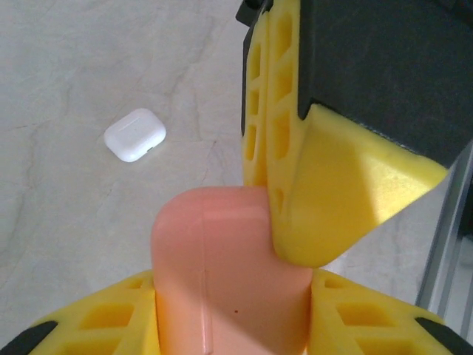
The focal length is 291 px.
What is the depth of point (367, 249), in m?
0.322
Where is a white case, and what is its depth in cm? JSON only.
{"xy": [134, 133], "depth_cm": 29.5}
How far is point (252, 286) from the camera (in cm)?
7.0
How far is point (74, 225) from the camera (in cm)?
27.1
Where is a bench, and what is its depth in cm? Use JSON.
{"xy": [60, 222], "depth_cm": 26.9}
